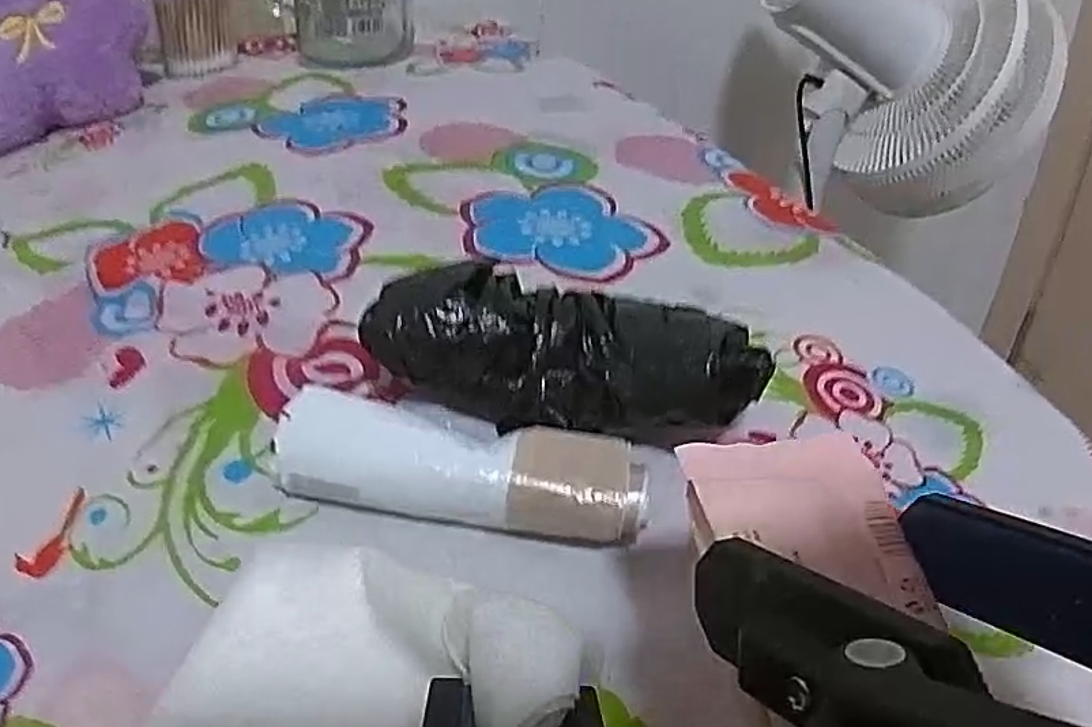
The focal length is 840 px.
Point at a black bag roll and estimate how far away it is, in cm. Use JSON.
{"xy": [564, 358], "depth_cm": 22.6}
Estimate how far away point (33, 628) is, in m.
0.186
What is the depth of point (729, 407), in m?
0.216
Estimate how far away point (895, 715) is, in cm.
7.2
